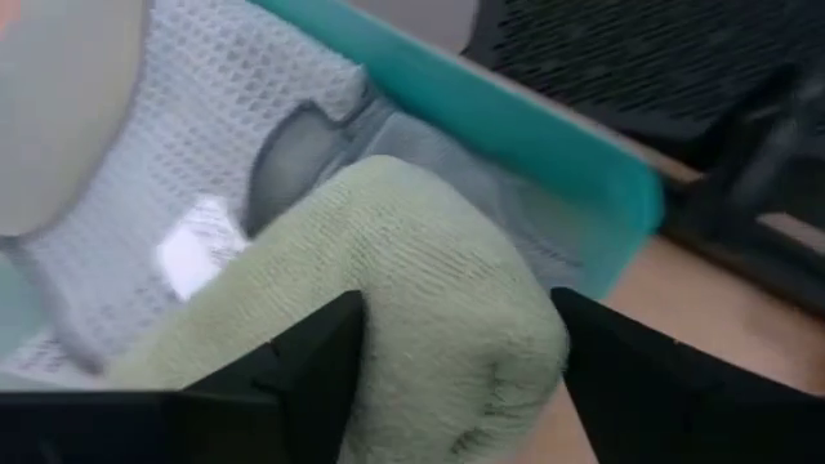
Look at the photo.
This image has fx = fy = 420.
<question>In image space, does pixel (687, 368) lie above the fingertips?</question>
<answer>No.</answer>
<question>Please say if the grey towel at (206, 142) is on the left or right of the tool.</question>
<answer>The grey towel at (206, 142)? left.</answer>
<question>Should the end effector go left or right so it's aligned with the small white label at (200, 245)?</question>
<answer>From what I can see, left.</answer>
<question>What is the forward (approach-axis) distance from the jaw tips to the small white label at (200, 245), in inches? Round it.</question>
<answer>3 in in the pointing direction.</answer>
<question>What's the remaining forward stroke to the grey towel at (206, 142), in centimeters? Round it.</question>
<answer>Estimated 10 cm.</answer>
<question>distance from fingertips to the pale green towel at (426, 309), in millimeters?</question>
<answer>15 mm in a straight line.</answer>
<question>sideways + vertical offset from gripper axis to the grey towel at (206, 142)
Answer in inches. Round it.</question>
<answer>Go 4 in left and 1 in up.</answer>
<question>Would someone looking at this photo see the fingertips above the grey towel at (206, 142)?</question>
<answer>No.</answer>
